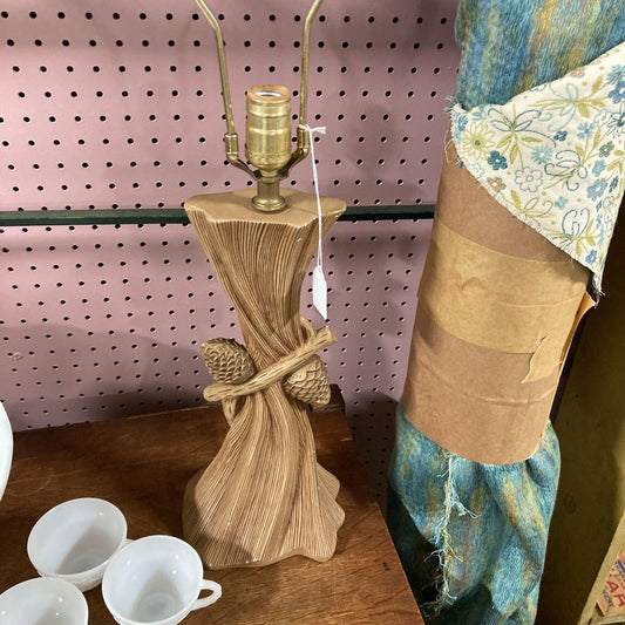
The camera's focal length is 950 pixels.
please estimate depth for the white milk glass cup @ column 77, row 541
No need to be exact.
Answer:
798 millimeters
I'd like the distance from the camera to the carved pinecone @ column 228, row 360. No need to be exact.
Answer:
728 millimeters
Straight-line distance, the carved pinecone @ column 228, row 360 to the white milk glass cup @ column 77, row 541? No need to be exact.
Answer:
216 millimeters
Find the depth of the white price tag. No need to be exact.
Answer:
701 millimeters
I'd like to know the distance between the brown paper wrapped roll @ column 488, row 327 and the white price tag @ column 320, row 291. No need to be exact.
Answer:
133 millimeters
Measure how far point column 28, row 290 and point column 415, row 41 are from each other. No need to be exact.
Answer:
418 millimeters
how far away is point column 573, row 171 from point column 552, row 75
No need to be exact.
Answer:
69 millimeters
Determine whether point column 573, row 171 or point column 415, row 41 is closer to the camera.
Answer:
Point column 573, row 171
